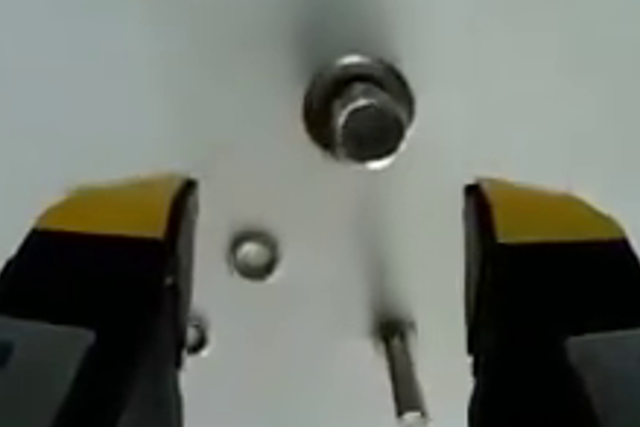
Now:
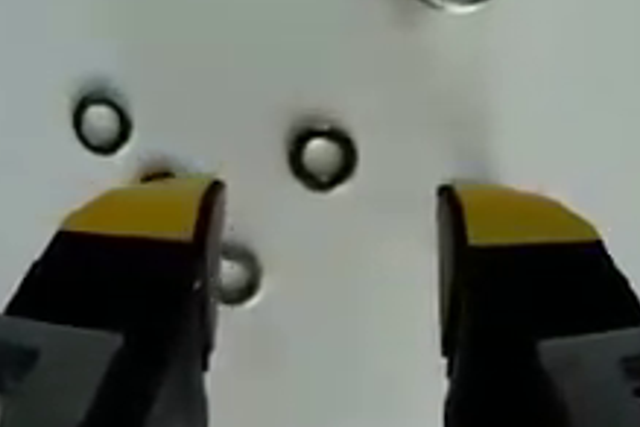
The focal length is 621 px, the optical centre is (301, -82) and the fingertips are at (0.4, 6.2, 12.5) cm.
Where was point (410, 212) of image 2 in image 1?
[329, 300]
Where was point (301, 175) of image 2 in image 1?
[237, 268]
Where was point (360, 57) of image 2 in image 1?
[283, 187]
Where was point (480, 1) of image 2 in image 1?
[376, 161]
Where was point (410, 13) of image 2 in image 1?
[322, 161]
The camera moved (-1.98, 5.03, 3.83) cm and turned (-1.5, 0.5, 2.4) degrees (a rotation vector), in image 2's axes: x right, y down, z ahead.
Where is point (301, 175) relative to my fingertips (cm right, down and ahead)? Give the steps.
In image 1: (237, 268)
Lens distortion: too large to triangulate
Depth by eye ≈ 16.4 cm
Right of the camera ≈ 0.0 cm
Down from the camera ≈ 7.2 cm
Offset = (right, down, depth) - fingertips = (0.0, 7.2, 16.4) - (0.4, 6.2, 12.5) = (-0.4, 1.0, 3.9) cm
Would the fingertips close on that exact spot? no
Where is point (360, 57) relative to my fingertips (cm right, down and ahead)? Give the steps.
In image 1: (283, 187)
Lens distortion: too large to triangulate
Depth by eye ≈ 17.0 cm
Right of the camera = (x - centre x) × depth / focal length = (360 - 301) × 17.0 / 621 = 1.6 cm
Down from the camera = (y - centre y) × depth / focal length = (57 - (-82)) × 17.0 / 621 = 3.8 cm
Offset = (right, down, depth) - fingertips = (1.6, 3.8, 17.0) - (0.4, 6.2, 12.5) = (1.2, -2.4, 4.5) cm
Would the fingertips close on that exact spot? no
